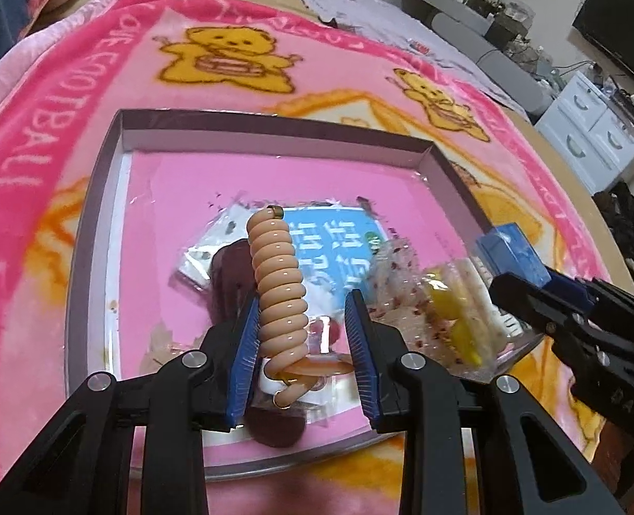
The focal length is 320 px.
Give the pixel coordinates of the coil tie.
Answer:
(278, 288)

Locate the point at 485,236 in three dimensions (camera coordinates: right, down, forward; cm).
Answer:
(8.7, -0.9, 14.9)

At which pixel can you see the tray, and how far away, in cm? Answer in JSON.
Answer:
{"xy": [95, 225], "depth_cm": 14.7}

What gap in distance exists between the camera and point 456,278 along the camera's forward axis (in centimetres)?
20.5

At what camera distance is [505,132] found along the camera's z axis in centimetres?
58.1

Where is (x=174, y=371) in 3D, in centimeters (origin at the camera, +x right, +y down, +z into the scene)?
(-3.7, 3.1, 7.5)

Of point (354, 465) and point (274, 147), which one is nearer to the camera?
point (354, 465)

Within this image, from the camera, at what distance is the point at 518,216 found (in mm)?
376

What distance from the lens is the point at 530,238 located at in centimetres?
35.8

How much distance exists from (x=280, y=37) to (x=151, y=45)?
0.728ft

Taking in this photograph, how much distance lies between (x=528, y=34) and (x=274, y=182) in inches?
96.50

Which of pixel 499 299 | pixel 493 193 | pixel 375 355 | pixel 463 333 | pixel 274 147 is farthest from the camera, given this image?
pixel 493 193

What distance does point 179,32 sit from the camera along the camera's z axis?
1.113 feet

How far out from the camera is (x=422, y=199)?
303 millimetres

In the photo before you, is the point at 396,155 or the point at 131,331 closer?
the point at 131,331

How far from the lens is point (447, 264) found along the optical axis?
8.33 inches

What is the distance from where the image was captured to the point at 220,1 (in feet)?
1.30

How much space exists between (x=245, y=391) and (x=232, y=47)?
1.414 ft

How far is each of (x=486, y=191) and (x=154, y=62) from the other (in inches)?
17.52
